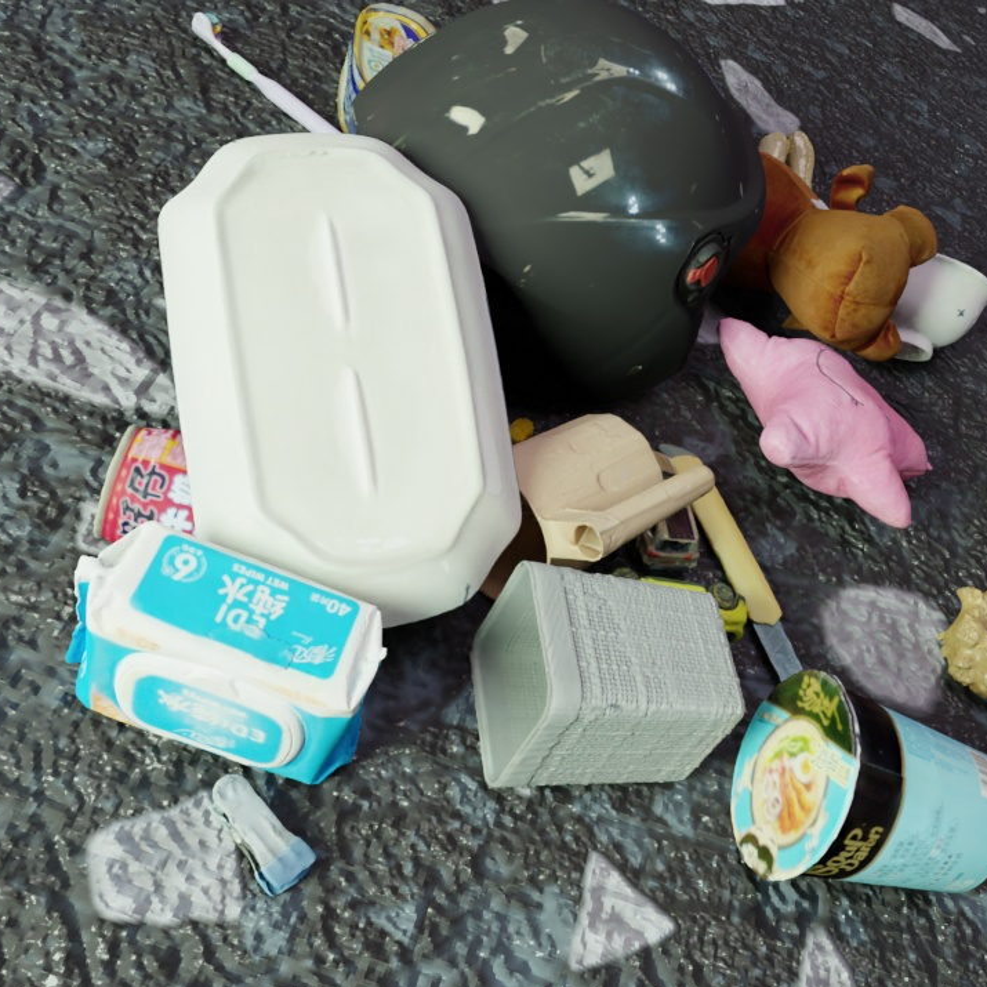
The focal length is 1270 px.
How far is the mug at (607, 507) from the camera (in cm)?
71.1
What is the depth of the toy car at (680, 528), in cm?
79.2
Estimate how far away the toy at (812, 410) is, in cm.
88.8
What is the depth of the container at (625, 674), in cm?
65.6
